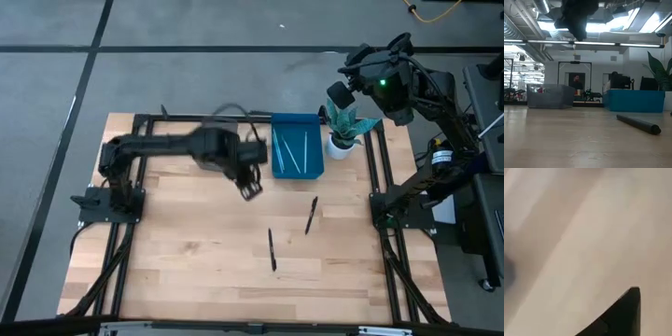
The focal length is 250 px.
| sensor-to-pixel (578, 284) distance | 0.307 meters |
| pixel (654, 202) depth (from camera) | 0.296 meters |
| viewer distance to pixel (550, 233) | 0.309 meters |
